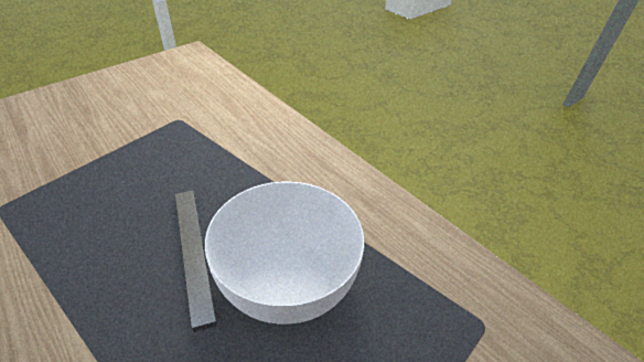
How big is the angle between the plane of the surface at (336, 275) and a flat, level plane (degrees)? 48°
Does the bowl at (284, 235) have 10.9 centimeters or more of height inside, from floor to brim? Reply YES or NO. NO
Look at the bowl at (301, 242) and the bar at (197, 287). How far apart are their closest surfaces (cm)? 2.1 centimeters
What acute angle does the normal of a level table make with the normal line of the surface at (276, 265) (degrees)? 0°
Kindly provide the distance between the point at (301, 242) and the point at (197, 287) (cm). 13.0 centimeters
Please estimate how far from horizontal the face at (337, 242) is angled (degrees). 61°
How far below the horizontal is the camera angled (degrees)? 42°
